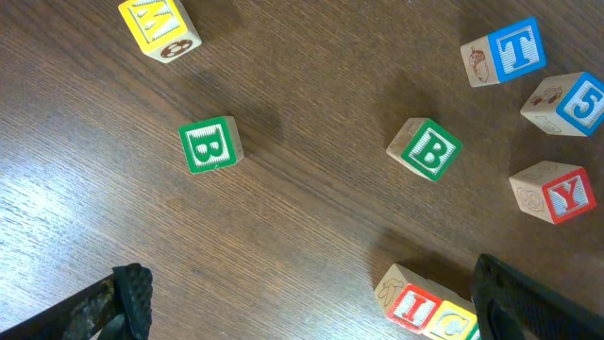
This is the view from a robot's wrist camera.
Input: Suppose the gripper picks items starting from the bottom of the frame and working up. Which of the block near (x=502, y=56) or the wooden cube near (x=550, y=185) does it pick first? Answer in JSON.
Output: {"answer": "the wooden cube"}
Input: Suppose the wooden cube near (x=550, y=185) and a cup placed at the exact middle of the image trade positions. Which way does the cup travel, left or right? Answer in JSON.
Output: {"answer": "right"}
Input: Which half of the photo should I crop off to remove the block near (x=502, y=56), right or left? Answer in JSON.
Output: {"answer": "right"}
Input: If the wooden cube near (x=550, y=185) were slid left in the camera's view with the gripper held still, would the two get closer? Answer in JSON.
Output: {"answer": "yes"}
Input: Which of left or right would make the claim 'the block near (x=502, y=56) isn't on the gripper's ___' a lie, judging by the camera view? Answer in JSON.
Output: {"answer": "right"}
